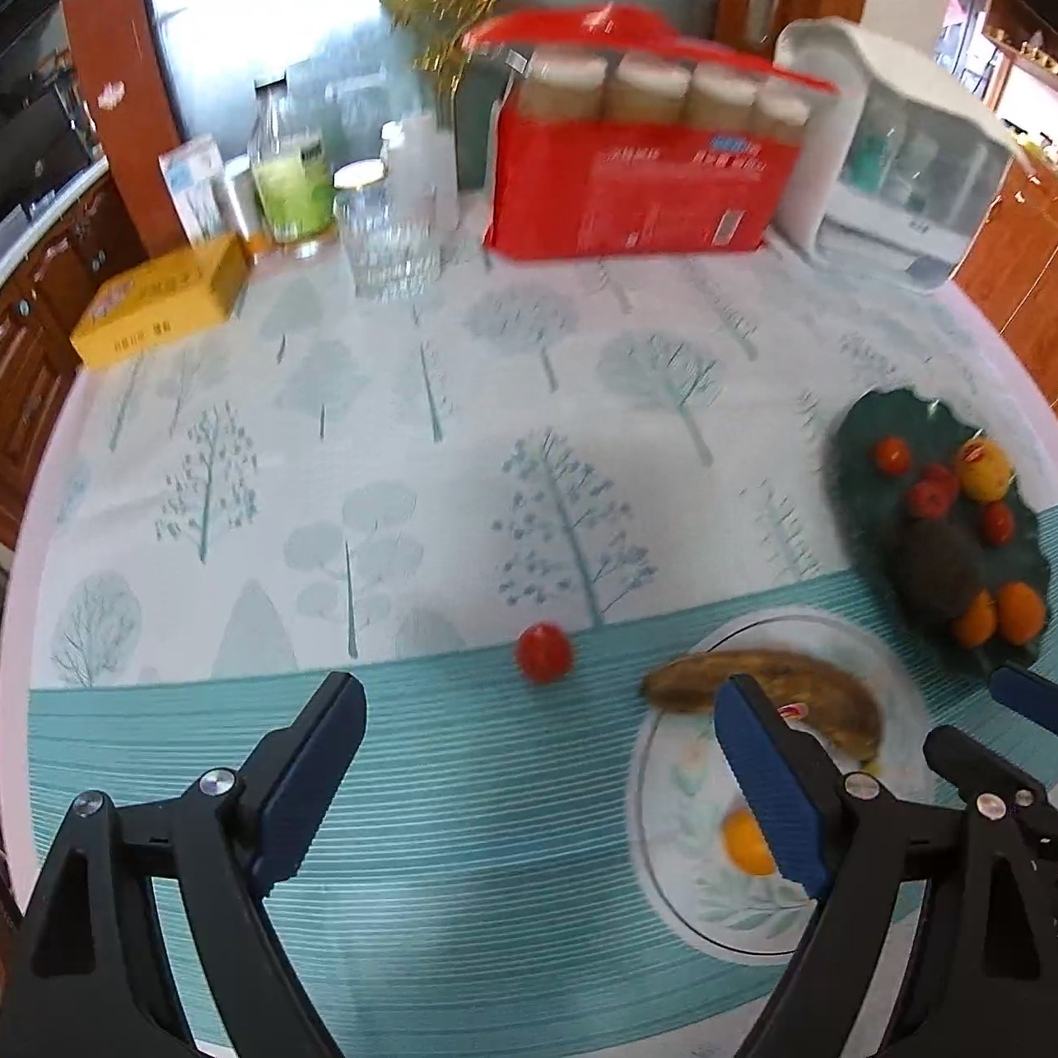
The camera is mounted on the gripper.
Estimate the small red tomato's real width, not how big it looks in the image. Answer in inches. 1.1 inches
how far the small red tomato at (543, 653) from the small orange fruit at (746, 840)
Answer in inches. 5.2 inches
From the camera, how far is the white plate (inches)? 7.9 inches
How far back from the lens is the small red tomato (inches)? 9.0 inches
